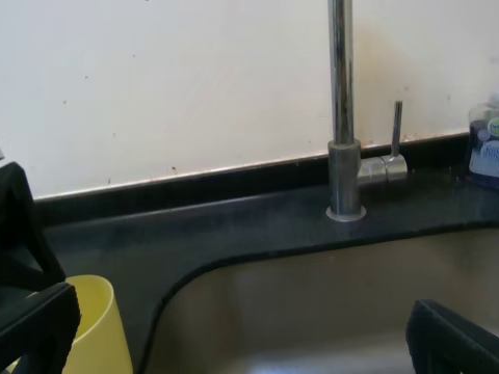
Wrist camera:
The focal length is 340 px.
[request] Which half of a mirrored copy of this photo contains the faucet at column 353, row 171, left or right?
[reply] left
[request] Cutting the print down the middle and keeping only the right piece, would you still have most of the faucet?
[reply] yes
